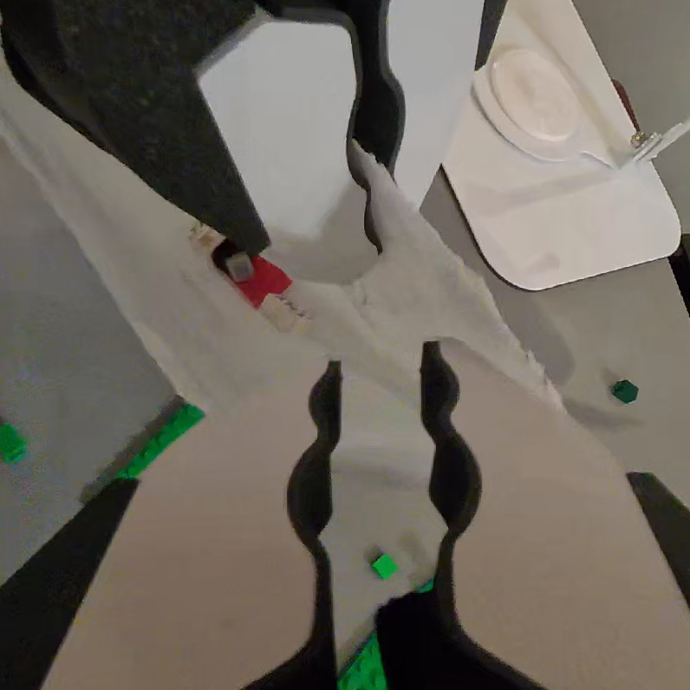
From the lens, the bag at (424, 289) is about 14.5 cm away.
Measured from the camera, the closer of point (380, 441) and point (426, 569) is point (380, 441).
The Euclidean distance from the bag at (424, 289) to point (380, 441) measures 7.4 cm.
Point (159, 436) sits 26.4 cm from the camera.
